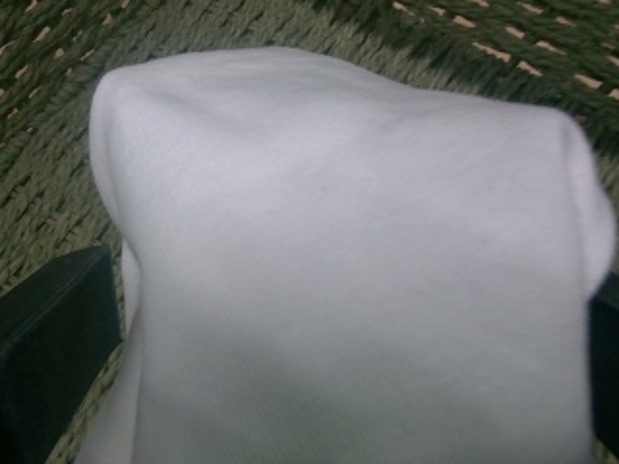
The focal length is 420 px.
In the actual world, the point at (490, 55) is how far from the point at (540, 28) in mm? A rough figure will do.
19 millimeters

How much is the distance from the point at (606, 171) to the point at (401, 101)?
(1) 82 millimeters (2) 119 millimeters (3) 57 millimeters (4) 39 millimeters
(2)

Could you estimate how far the point at (39, 184) is from the camera?
(1) 261 millimeters (2) 494 millimeters (3) 138 millimeters
(3)

Report the depth value at the point at (401, 101).
(1) 11 millimeters (2) 36 millimeters (3) 20 millimeters (4) 65 millimeters
(4)

Tell me how far into the scene the point at (606, 171) sits, measured from the camera.
(1) 80 millimeters (2) 148 millimeters
(2)

At what distance from the camera does the point at (490, 55) appear?
(1) 158 millimeters (2) 105 millimeters (3) 238 millimeters
(1)

How far from the camera would you say the point at (540, 28) is?
(1) 585 millimeters (2) 365 millimeters (3) 228 millimeters (4) 142 millimeters
(4)

Quick one: depth of the point at (376, 360)?
(1) 91 millimeters (2) 50 millimeters
(2)

